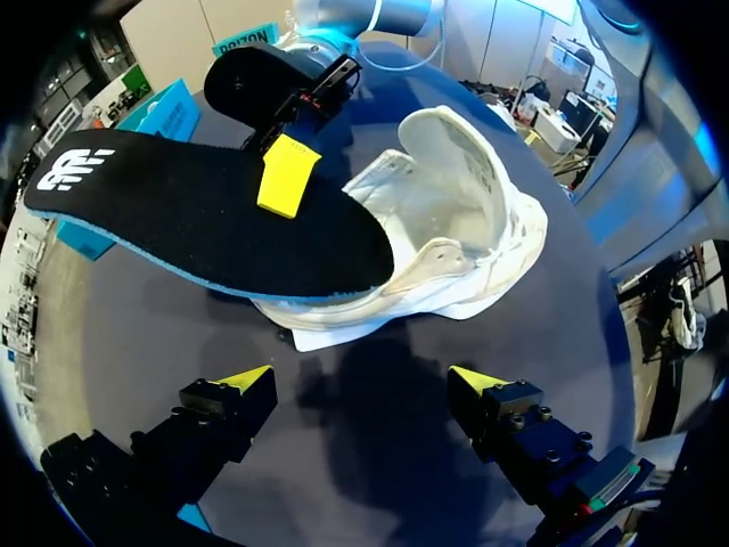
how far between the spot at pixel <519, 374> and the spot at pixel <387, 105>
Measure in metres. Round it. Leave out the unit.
0.45
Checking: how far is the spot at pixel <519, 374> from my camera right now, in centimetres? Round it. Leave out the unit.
19
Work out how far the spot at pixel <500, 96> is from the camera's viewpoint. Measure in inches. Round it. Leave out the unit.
63
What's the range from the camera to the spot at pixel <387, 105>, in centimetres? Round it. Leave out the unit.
35
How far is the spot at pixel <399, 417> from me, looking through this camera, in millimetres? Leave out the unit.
187
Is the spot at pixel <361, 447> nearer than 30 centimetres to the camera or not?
Yes
